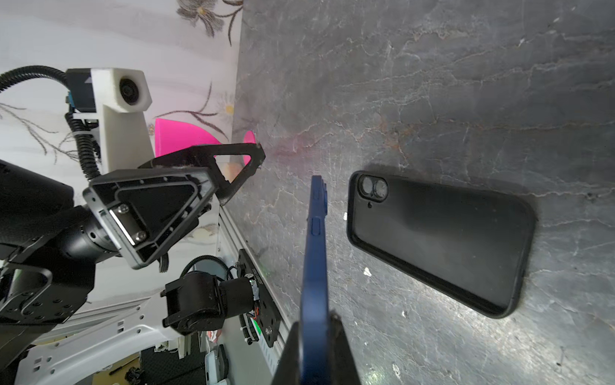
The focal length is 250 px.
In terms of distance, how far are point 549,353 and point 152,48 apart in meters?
0.72

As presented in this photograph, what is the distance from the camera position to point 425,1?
0.649 feet

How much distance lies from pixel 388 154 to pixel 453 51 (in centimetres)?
8.7

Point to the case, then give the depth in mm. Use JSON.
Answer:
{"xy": [441, 241], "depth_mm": 190}

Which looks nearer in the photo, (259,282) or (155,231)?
(155,231)

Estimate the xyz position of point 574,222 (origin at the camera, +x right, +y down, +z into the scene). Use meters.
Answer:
(0.142, 0.015, 0.129)

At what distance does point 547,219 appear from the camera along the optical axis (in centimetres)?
13.8

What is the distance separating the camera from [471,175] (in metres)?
0.17

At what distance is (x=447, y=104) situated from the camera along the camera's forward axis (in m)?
0.18

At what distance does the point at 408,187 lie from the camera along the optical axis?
21.2 cm

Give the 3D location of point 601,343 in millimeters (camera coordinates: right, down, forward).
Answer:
(148, 72, 121)

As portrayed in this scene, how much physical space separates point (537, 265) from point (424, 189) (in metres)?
0.08

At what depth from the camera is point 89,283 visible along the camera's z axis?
10.41 inches

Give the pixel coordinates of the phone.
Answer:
(314, 250)

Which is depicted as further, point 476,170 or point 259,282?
point 259,282

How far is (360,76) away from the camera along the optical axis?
0.26 m

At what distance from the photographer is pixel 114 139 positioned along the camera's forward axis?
20.6 centimetres

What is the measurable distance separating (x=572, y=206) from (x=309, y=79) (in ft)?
0.96

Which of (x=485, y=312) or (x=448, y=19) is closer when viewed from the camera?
(x=485, y=312)
